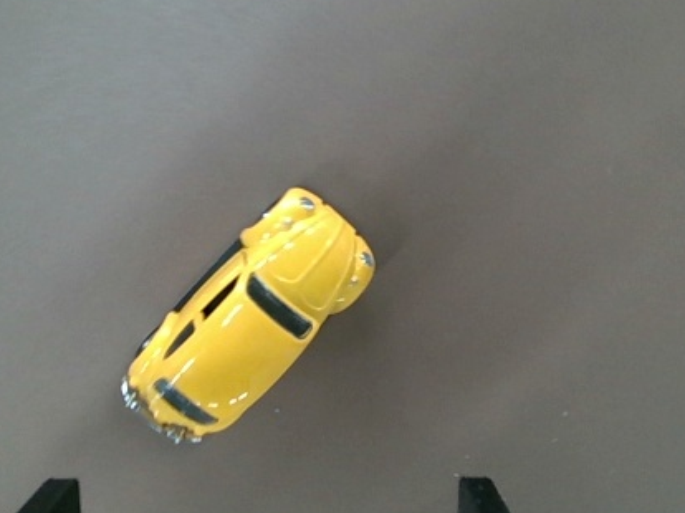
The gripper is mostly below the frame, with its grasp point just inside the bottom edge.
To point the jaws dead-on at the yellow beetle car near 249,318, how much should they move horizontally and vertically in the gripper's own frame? Move 0.011 meters to the left and 0.032 meters up.
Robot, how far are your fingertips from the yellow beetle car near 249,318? Close to 0.071 meters.
